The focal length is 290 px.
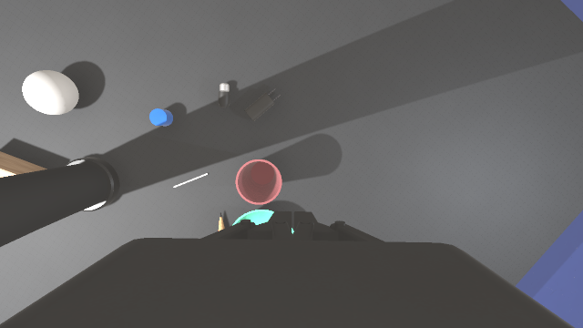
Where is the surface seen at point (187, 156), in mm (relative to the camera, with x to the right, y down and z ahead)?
(-179, -13, 498)

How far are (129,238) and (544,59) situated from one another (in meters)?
0.784

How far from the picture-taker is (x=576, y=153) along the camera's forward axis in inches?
20.63

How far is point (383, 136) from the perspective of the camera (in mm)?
507

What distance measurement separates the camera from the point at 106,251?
512 millimetres

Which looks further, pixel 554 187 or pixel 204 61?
pixel 554 187

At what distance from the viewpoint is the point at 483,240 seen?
0.537 metres

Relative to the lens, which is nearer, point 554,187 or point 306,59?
point 306,59

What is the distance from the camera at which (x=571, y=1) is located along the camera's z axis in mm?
1180

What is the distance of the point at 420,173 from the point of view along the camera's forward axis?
1.697 feet

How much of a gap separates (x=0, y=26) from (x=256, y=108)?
16.75 inches

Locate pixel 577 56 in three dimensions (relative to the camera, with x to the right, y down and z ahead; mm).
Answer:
(494, -185, 503)

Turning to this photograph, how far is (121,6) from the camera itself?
0.466 meters

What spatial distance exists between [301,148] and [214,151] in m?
0.149

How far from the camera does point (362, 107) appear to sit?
1.640ft

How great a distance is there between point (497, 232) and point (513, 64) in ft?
0.986
